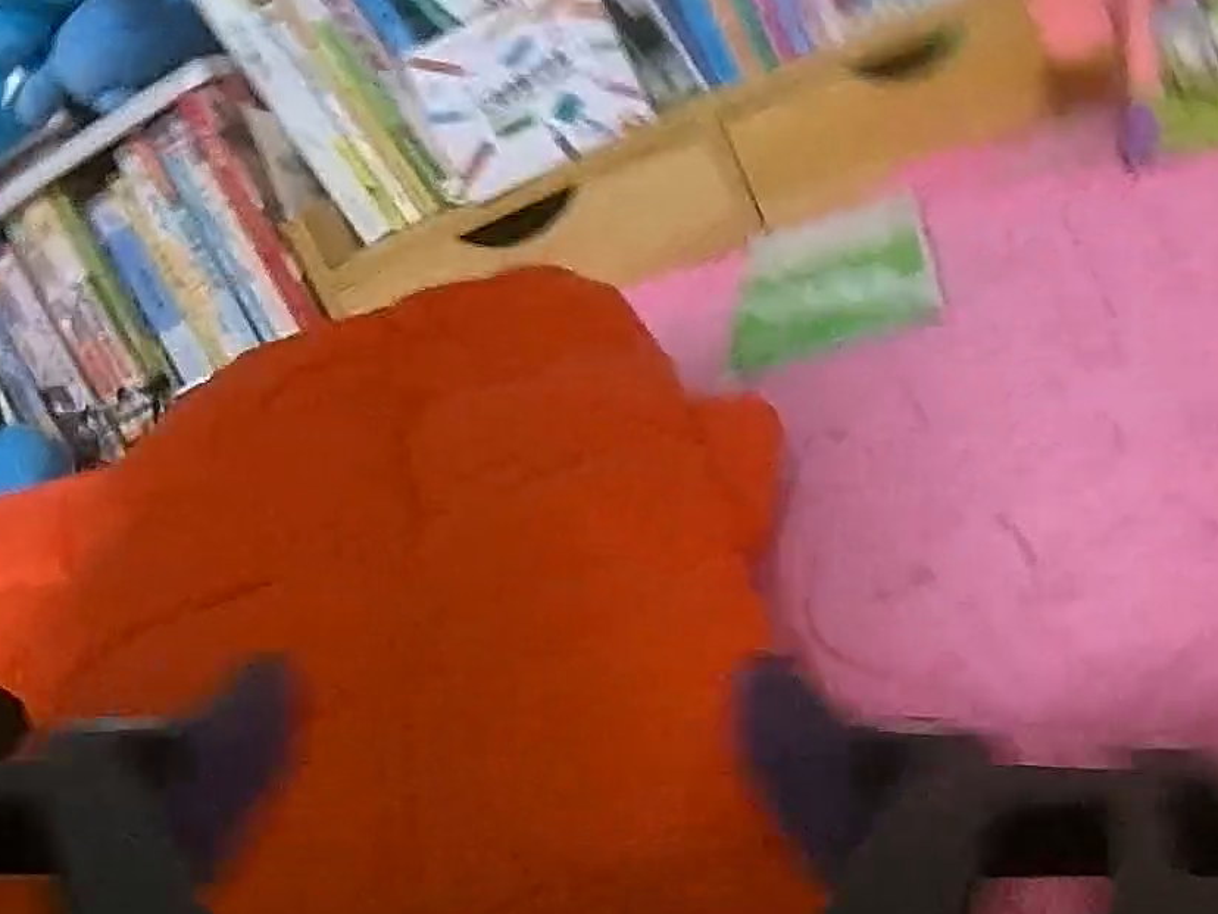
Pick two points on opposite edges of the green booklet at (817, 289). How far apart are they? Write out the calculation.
Physical size ≈ 9.4 cm
Edge pixels: (730, 318), (929, 253)
Size in the image = √((929 - 730)² + (318 - 253)²) = 209 px
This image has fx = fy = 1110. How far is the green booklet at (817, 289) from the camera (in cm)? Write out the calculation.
Distance = focal length · physical size / size in the image = 1110 · 9.4 / 209 = 49.9 cm
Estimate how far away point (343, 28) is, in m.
0.64
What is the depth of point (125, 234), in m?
0.68
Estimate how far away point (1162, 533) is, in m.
0.23
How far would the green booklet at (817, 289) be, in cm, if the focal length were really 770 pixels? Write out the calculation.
Distance = focal length · physical size / size in the image = 770 · 9.4 / 209 = 34.6 cm
